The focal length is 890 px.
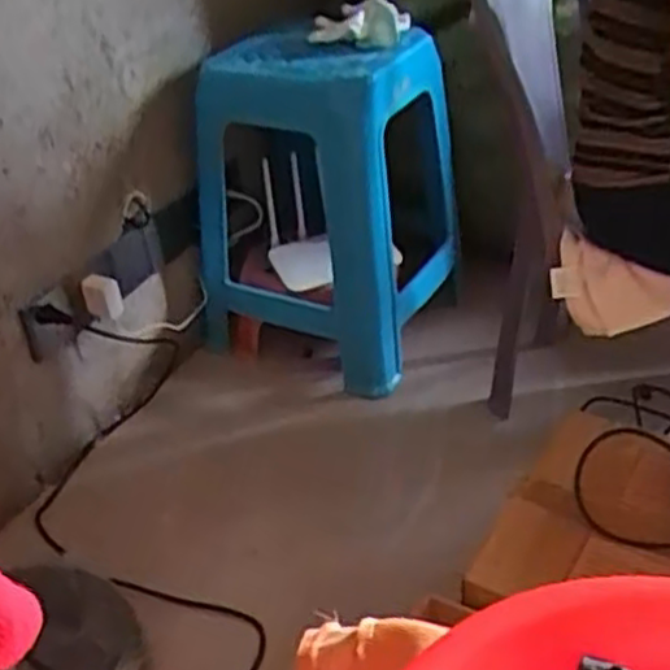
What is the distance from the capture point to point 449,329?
5.253ft

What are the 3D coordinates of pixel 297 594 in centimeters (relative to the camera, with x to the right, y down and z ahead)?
(-5.6, 39.0, 133.4)

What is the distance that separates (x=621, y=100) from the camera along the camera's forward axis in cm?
96.0

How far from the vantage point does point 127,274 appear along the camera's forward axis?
127.2cm

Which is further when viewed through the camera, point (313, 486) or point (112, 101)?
point (313, 486)

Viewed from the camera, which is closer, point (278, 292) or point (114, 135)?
point (114, 135)

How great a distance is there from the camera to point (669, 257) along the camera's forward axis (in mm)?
1093

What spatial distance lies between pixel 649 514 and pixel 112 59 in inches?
33.59

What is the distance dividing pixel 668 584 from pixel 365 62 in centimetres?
95.1

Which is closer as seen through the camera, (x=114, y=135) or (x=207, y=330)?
(x=114, y=135)

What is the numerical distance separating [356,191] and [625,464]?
0.53 metres

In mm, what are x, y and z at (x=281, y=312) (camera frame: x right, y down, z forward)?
(-83, -35, 1373)

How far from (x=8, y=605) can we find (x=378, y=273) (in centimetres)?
97.6

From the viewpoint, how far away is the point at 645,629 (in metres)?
0.38

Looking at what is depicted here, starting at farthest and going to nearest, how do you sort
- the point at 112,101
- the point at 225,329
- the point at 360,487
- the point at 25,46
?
1. the point at 225,329
2. the point at 360,487
3. the point at 112,101
4. the point at 25,46

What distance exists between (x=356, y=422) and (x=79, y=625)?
1.596 ft

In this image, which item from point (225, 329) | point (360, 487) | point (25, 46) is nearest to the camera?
point (25, 46)

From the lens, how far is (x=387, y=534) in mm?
1300

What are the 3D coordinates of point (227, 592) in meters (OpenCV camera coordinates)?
(-0.164, 0.395, 1.355)

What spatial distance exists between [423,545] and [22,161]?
0.76 metres

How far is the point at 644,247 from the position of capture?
1099mm

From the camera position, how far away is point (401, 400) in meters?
1.38

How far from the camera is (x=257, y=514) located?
1.34 metres
